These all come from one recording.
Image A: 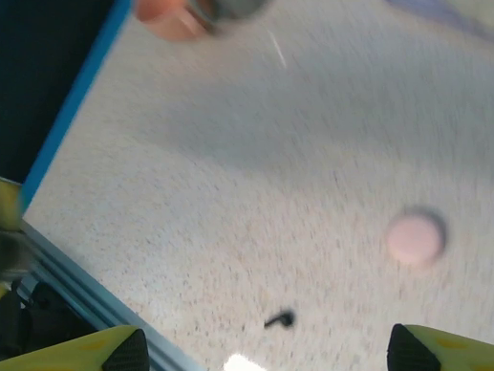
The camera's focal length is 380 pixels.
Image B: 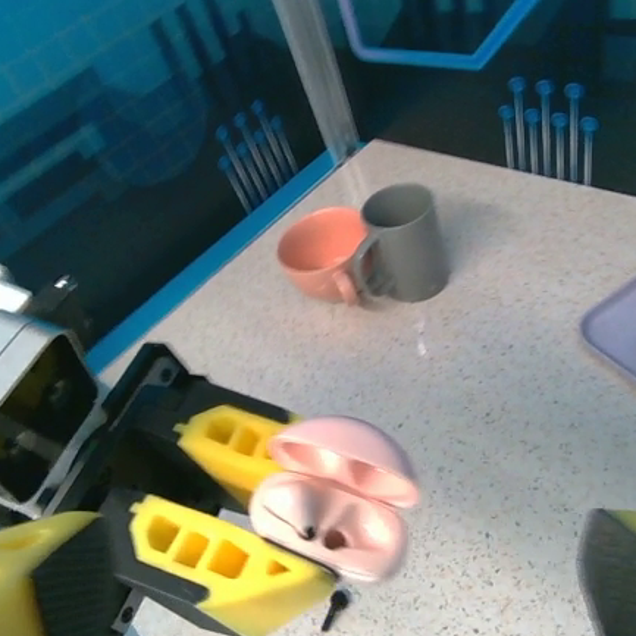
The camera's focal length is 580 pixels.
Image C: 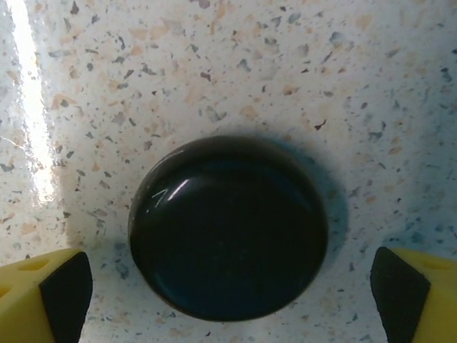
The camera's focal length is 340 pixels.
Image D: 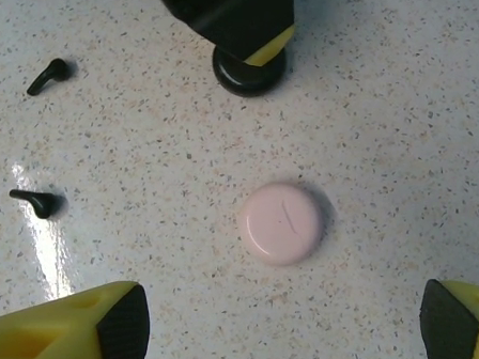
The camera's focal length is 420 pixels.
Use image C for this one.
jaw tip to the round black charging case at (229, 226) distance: 20 mm
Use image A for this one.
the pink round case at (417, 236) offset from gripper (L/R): 135 mm to the right
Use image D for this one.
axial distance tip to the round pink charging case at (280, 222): 129 mm
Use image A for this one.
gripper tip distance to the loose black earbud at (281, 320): 302 mm
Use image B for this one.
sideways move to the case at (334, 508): 3 mm to the left
